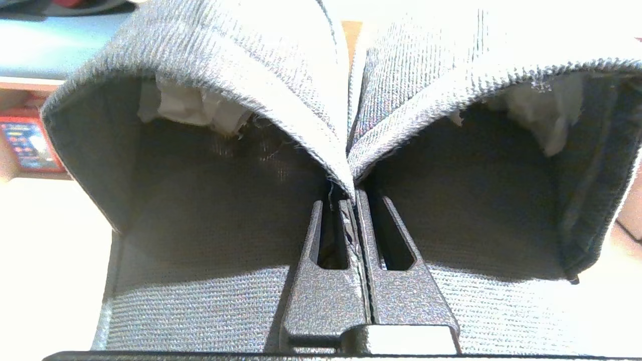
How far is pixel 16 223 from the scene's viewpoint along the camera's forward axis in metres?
0.958

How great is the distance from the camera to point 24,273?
0.843 meters

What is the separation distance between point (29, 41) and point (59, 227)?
52.7 cm

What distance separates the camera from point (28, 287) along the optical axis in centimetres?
81.1

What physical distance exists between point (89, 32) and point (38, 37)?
0.099 metres

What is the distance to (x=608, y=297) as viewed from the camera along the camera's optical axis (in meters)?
0.858

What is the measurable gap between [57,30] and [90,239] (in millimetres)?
555

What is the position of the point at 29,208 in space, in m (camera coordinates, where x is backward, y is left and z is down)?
(-0.995, 0.904, 0.080)

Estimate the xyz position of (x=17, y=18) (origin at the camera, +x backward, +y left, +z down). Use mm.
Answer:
(-791, 745, -404)

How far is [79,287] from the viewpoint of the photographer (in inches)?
32.17

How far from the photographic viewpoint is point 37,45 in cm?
72.3

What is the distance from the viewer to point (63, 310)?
0.770 metres

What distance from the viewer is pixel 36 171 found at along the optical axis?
103.2cm

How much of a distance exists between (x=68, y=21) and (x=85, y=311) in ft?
2.350

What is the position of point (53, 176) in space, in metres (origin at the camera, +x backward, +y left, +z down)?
(-1.023, 0.853, -0.021)

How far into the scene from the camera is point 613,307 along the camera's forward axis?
0.836 metres
